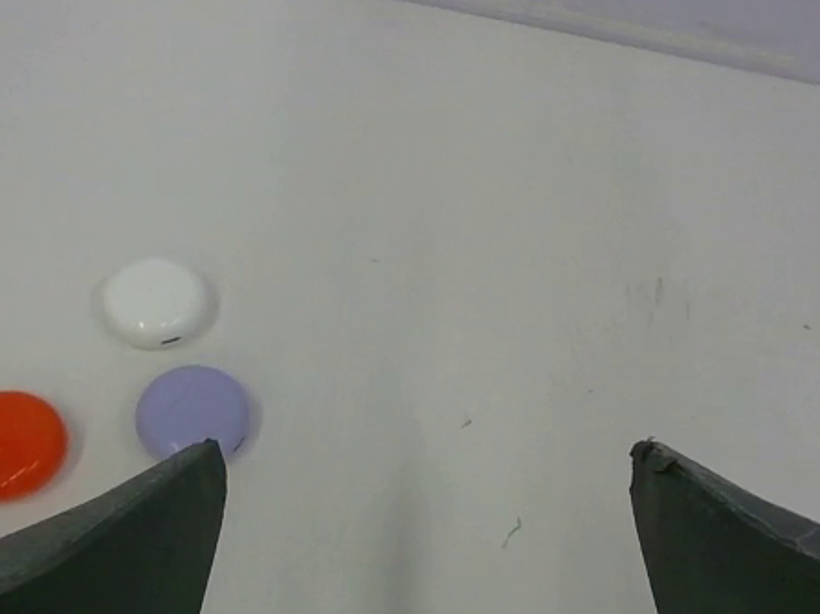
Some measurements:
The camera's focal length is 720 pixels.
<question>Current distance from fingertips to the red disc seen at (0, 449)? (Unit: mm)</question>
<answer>Close to 227 mm.</answer>
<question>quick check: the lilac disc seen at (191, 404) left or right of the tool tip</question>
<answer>Left!</answer>
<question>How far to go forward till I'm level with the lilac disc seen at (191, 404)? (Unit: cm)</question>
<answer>10.8 cm ahead.</answer>
